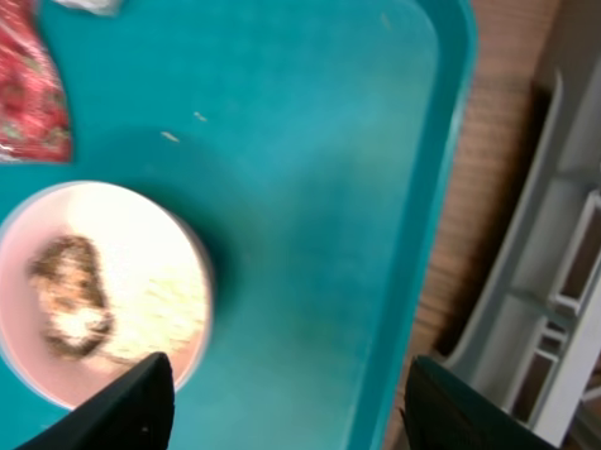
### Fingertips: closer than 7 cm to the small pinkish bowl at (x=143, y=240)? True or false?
False.

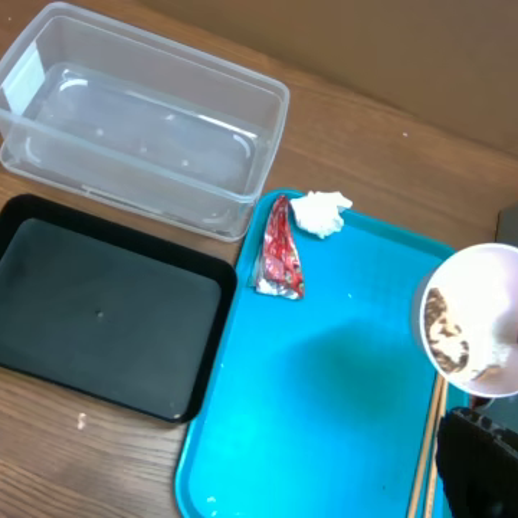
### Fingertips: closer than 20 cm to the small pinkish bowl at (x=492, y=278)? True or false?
False.

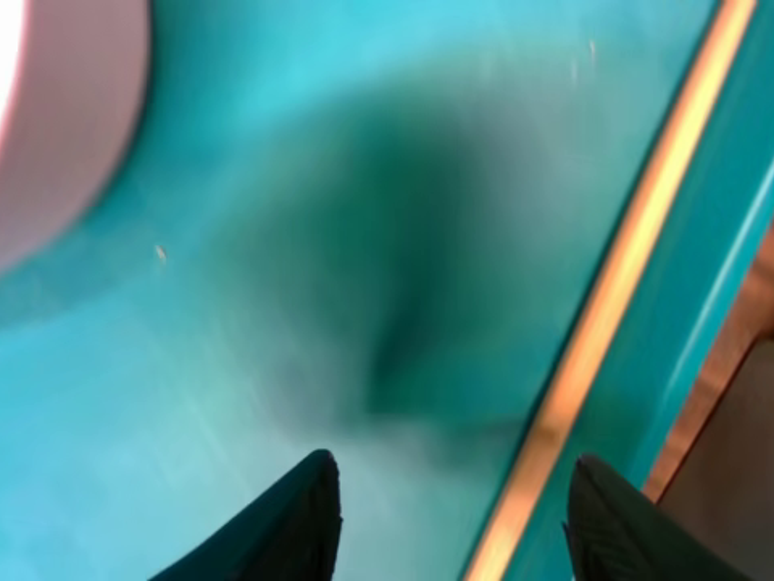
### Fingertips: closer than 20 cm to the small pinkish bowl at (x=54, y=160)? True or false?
True.

